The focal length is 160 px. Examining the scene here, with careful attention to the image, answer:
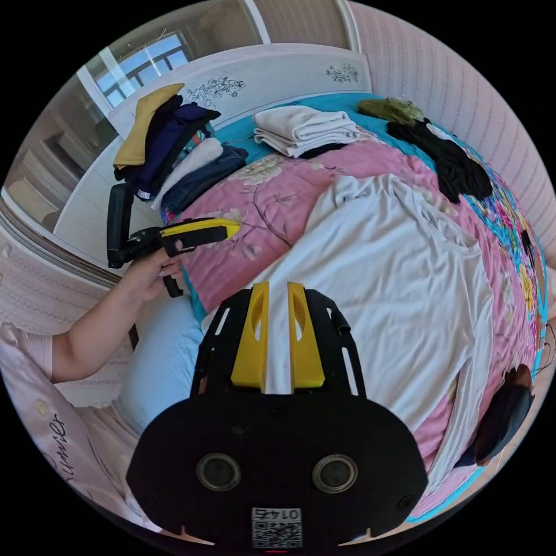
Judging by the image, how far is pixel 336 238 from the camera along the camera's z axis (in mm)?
341

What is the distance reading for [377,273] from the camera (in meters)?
0.310

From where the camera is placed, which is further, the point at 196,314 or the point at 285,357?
the point at 196,314

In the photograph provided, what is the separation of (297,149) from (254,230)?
1.120ft

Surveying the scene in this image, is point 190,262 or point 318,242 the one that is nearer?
point 318,242

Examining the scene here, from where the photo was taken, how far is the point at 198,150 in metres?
0.424

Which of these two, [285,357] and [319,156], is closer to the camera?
[285,357]

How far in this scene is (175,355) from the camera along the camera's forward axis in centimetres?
35.6

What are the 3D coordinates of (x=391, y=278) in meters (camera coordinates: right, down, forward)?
(0.253, -0.012, 0.303)

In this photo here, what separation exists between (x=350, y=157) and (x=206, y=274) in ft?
2.014

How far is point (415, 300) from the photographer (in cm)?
27.9

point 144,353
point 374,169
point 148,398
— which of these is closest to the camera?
point 148,398

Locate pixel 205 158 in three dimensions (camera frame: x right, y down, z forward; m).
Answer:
(-0.250, -0.445, 0.448)

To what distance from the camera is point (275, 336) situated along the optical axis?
0.313 m

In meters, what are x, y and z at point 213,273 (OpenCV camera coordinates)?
(-0.161, -0.026, 0.404)

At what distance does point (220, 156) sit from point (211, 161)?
0.038m

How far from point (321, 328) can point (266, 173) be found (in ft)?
1.865

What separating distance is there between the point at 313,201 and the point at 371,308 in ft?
1.002

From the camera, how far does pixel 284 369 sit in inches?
11.49

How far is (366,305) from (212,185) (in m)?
0.636

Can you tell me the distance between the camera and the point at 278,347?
30.6cm

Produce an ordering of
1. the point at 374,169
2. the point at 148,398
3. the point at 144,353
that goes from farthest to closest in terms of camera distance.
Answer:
the point at 374,169 → the point at 144,353 → the point at 148,398

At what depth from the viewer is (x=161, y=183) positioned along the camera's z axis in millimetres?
413
